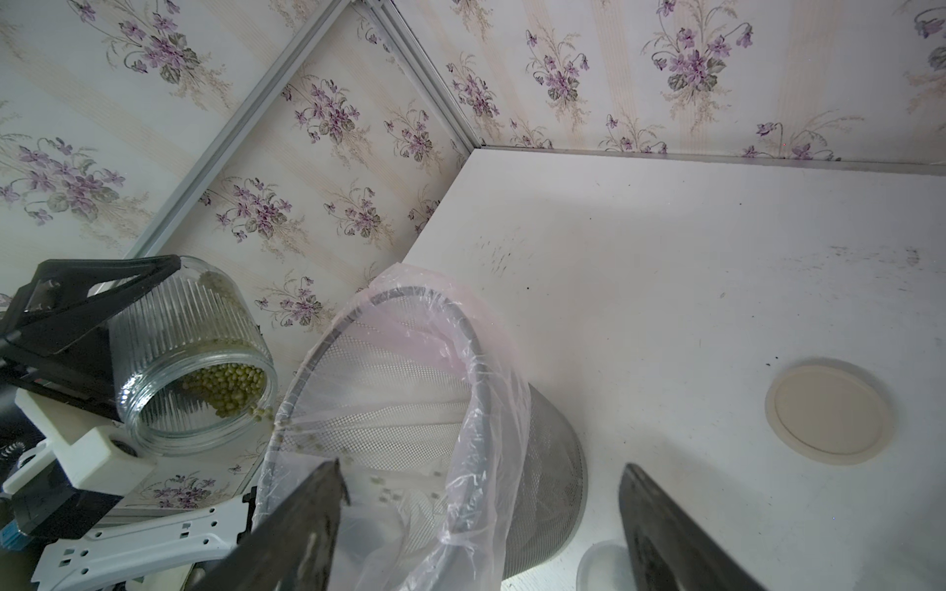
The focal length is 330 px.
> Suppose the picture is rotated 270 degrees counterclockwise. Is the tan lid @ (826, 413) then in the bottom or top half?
bottom
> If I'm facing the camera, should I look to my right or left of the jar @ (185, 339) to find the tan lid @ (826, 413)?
left
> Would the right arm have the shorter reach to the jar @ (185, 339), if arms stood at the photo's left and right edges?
no
